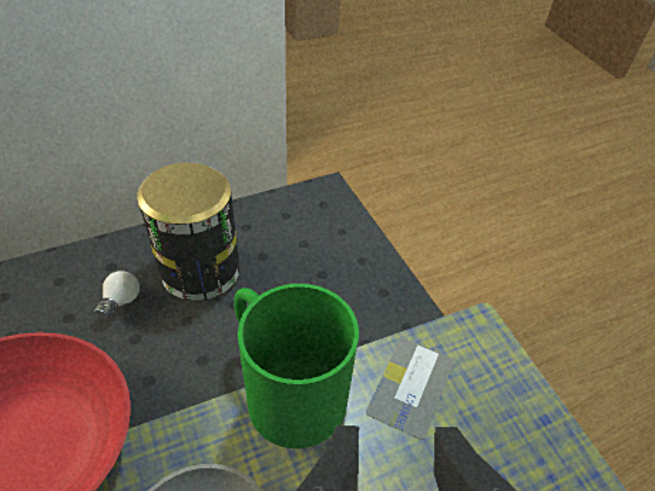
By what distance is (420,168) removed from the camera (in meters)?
1.931

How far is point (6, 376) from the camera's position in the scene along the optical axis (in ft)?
1.474

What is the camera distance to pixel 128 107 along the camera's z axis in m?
0.699

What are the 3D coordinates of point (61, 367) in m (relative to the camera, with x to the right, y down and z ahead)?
(-0.211, 0.099, 0.454)

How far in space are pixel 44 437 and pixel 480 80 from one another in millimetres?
2289

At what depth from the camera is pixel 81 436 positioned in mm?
428

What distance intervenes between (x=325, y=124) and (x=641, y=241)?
1.185 metres

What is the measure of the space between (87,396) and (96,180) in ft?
1.256

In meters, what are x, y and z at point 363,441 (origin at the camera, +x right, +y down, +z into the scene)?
(0.030, 0.160, 0.435)

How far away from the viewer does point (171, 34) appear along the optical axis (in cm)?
65.9

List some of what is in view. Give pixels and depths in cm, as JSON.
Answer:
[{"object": "can", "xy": [191, 229], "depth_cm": 45.1}, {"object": "card", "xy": [410, 387], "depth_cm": 46.9}, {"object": "mug", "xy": [296, 350], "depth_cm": 47.0}, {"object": "bulb", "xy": [117, 292], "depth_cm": 49.7}]

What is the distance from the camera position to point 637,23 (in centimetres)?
228.4

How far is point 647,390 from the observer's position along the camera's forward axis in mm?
1364

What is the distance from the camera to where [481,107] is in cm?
221.7
